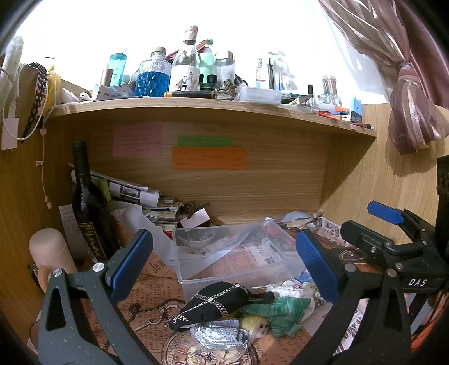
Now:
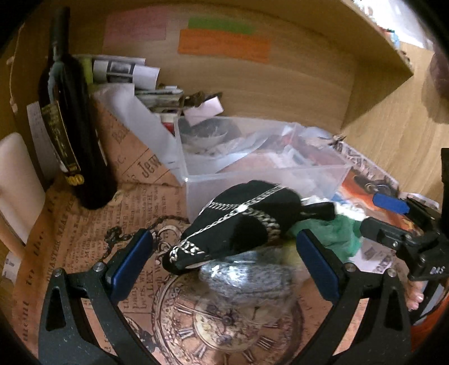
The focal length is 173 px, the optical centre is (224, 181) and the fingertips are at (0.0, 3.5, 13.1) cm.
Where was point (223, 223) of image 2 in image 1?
[200, 307]
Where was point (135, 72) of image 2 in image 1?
[141, 196]
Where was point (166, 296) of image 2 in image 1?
[170, 343]
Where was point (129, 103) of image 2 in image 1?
[139, 219]
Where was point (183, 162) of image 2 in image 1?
[178, 268]
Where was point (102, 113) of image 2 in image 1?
[121, 227]
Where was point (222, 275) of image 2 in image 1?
[202, 332]
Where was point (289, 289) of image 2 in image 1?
[243, 341]
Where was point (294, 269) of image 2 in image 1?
[247, 331]
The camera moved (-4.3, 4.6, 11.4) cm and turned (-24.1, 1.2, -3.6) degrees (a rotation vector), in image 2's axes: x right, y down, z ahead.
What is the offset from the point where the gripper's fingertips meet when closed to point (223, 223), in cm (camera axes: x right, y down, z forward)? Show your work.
Same point in image 1: (200, 307)
Lens distortion: too large to triangulate
Depth by eye ~ 11.5 cm
Right of the camera = (x - centre x) * depth / focal length = (223 - 224) * 11.5 / 173 = -0.1 cm
Down from the camera = (y - centre y) * depth / focal length = (223 - 181) * 11.5 / 173 = 2.8 cm
From the fingertips = (right, down, depth) - fingertips = (-0.1, 2.8, 11.5) - (0.0, 3.5, 13.1) = (-0.1, -0.7, -1.6) cm
Would closing now pinch that exact spot? maybe
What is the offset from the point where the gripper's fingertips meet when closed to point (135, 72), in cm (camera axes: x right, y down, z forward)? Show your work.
Same point in image 1: (141, 196)
Lens distortion: too large to triangulate
Depth by eye ~ 19.2 cm
Right of the camera ~ -13.1 cm
Down from the camera ~ -16.1 cm
From the fingertips = (right, down, depth) - fingertips = (-13.1, -16.1, 19.2) - (0.0, 3.5, 13.1) = (-13.1, -19.6, 6.1) cm
Would closing now pinch that exact spot? no
